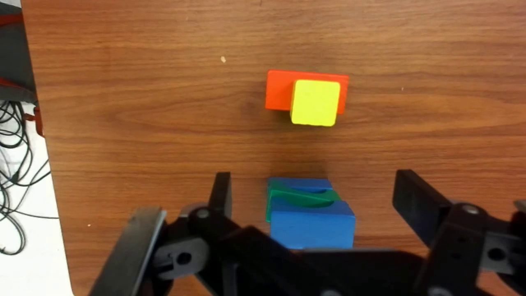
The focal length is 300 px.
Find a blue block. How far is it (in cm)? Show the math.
Position in the image: (305, 227)
Opposite edges: (271, 222), (354, 226)
Size in pixels = √((354 - 271)² + (226 - 222)²) = 83 px
Real size ≈ 5.8 cm
Distance from the camera = focal length × real size / size in pixels = 300 × 5.8 / 83 = 21.0 cm
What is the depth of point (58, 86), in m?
0.293
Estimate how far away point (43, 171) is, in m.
1.143
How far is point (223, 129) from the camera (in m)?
0.294
